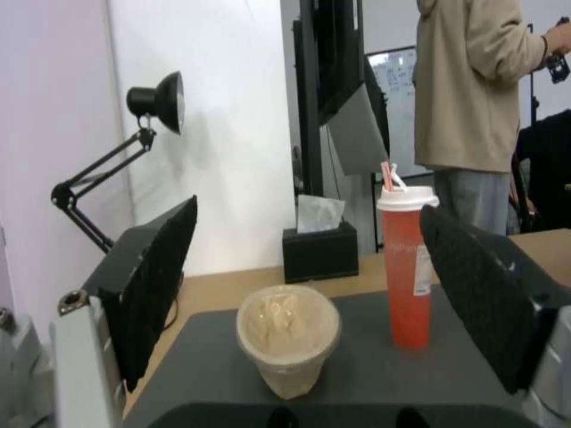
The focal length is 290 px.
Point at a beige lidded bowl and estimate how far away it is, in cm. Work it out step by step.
Location: (289, 333)
Endpoints: (261, 289), (320, 373)
Apparent span = sqrt((320 - 261)^2 + (373 - 289)^2) = 103 px
Physical span: about 17.1 cm
Depth = focal length * physical span / apparent span = 290 * 17.1 / 103 = 48.1 cm
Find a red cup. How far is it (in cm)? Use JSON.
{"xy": [408, 270], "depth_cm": 43.4}
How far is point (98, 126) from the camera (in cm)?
89.8
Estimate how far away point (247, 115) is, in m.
0.910
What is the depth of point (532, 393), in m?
0.078
